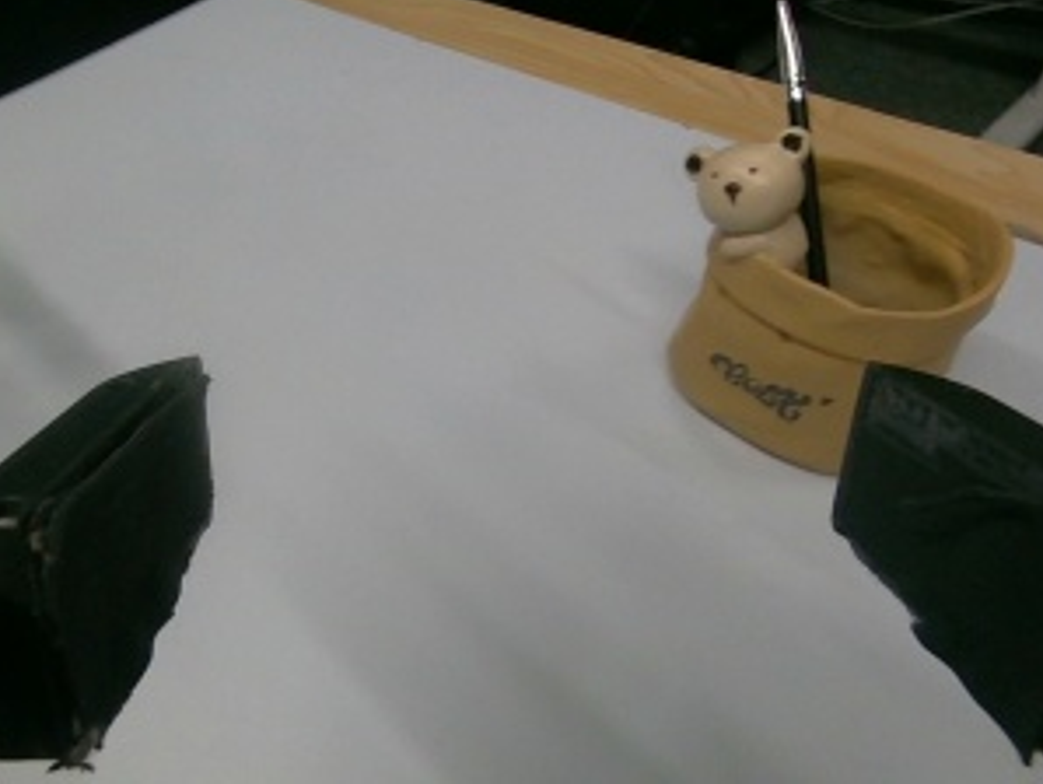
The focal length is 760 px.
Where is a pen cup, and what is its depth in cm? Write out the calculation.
Pixel: (778, 337)
Endpoints: (741, 435), (919, 183)
Span in the image = sqrt((919 - 741)^2 + (435 - 183)^2) = 309 px
Physical span: about 9.4 cm
Depth = focal length * physical span / span in the image = 760 * 9.4 / 309 = 23.1 cm
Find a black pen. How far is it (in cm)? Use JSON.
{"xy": [810, 176], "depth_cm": 21.7}
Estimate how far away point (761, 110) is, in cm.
43.4
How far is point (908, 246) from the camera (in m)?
0.239
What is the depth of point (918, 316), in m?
0.194
